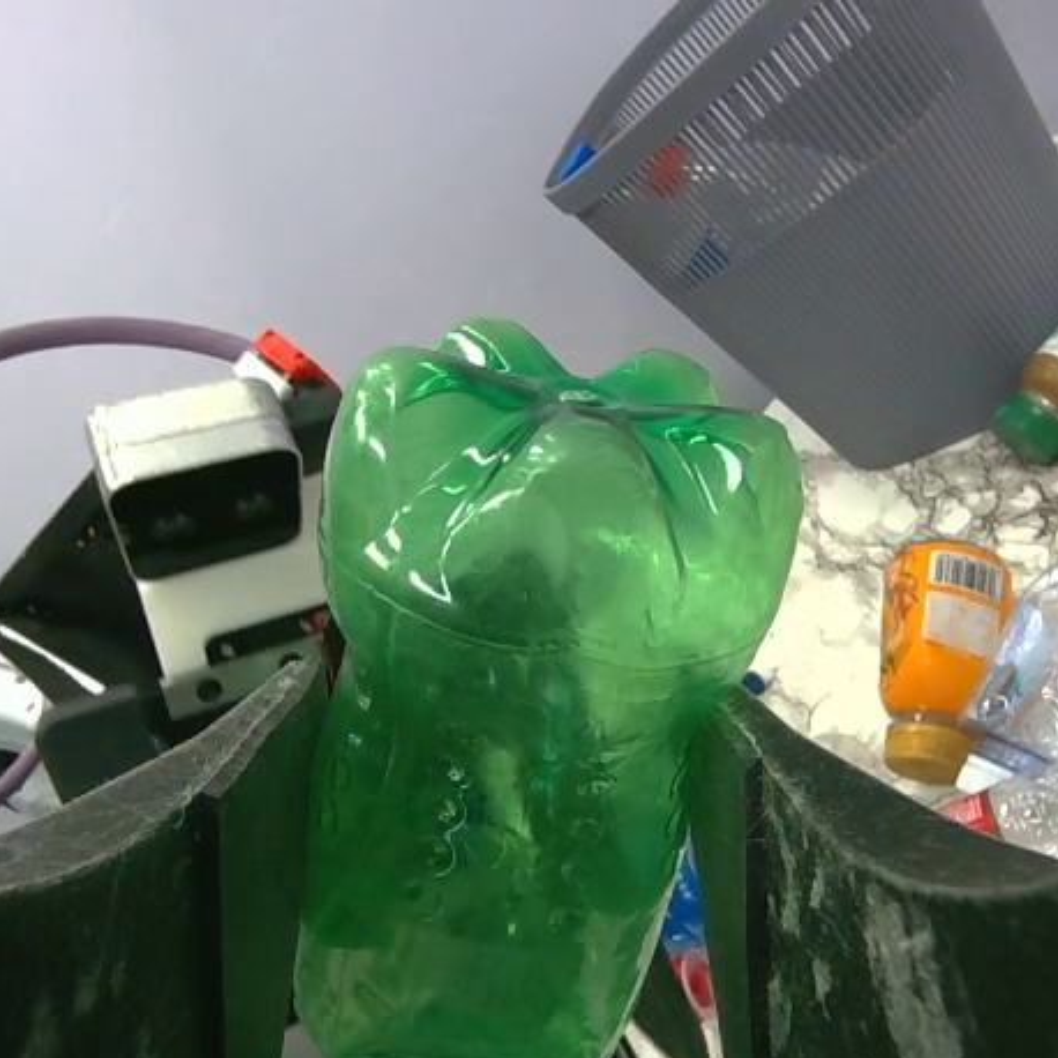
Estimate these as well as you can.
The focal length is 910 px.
Is the small orange bottle at (945, 590)'s center x pixel coordinate greater than the green bottle at (560, 548)'s? Answer: yes
If this photo were rotated a quarter turn clockwise, would the small orange bottle at (945, 590) end up above or below the green bottle at (560, 548)? Answer: below
Suppose a depth sensor's output is colored so far things are bright and near things are dark. Which of the green bottle at (560, 548) or the small orange bottle at (945, 590) shows up darker? Answer: the green bottle
Which statement about distance from the camera is true: the small orange bottle at (945, 590) is nearer or the green bottle at (560, 548) is nearer? Answer: the green bottle is nearer
